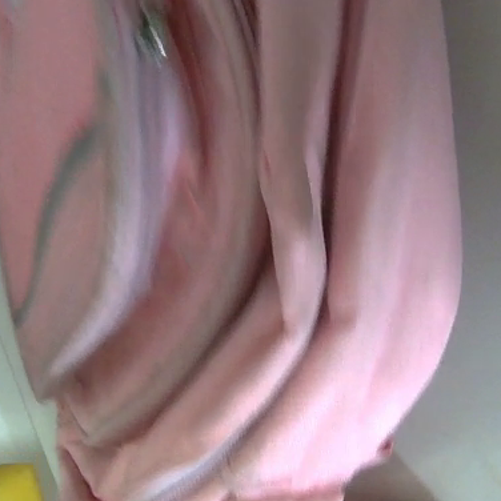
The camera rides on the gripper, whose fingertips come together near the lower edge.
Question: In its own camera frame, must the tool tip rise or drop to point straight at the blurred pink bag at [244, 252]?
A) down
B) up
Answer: B

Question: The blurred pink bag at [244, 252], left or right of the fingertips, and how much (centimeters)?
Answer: 0.9 cm to the left.

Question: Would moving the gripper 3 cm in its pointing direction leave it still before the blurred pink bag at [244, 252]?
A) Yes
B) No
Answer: A

